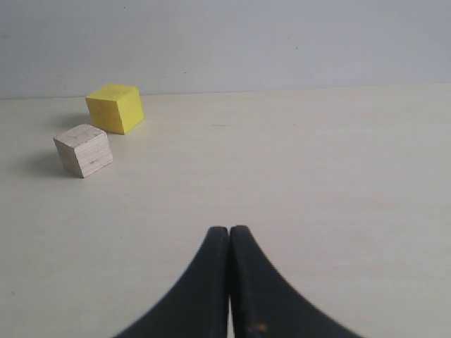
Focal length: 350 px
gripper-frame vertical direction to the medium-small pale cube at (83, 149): down
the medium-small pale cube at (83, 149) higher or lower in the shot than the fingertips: higher
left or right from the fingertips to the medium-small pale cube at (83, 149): left
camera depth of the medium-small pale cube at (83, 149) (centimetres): 45.8
